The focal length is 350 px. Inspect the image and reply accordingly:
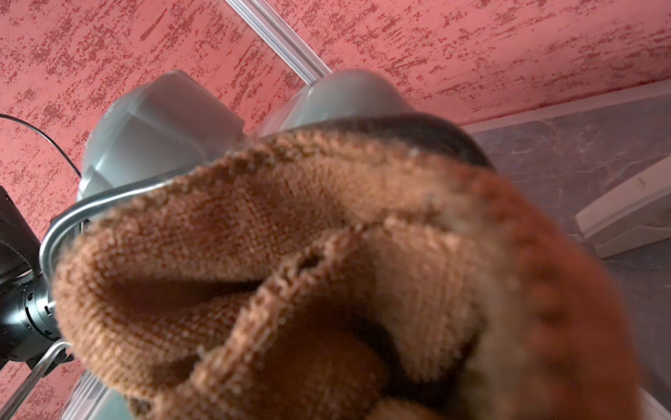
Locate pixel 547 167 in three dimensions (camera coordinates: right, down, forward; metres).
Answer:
(0.220, -0.039, 0.408)

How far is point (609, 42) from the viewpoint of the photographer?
1.290 feet

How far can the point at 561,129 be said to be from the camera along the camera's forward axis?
1.404 feet

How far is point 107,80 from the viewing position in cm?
52.0

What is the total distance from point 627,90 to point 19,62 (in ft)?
2.474

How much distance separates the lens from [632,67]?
0.403 meters

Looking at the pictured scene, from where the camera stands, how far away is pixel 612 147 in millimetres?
369

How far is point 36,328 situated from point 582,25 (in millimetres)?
541

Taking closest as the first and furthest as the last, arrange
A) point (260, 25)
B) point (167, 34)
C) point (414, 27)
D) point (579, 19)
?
point (579, 19) < point (414, 27) < point (167, 34) < point (260, 25)

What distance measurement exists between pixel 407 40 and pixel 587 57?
0.677ft

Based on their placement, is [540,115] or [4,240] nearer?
[4,240]

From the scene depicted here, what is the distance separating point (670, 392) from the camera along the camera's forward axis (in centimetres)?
23.6

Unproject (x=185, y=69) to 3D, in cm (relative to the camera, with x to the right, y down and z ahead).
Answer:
(-25.2, -21.7, 57.7)

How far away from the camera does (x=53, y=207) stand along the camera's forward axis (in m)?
0.483

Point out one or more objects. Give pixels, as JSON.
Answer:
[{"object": "cloth", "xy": [338, 310]}]

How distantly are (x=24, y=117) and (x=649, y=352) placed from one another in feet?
2.367

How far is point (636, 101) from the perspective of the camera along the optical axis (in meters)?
0.381

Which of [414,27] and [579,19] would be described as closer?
[579,19]
